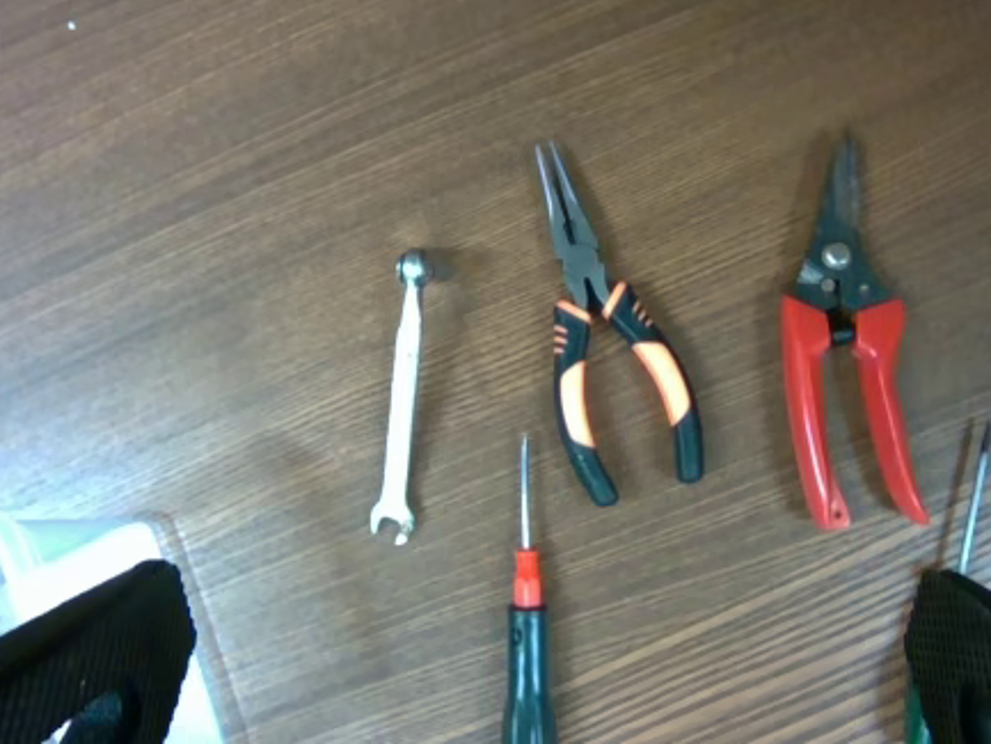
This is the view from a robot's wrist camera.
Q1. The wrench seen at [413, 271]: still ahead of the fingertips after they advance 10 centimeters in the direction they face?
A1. yep

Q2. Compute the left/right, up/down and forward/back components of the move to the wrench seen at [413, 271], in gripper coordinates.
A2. left by 5.9 centimeters, then down by 3.8 centimeters, then forward by 22.8 centimeters

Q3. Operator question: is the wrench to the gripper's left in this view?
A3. yep

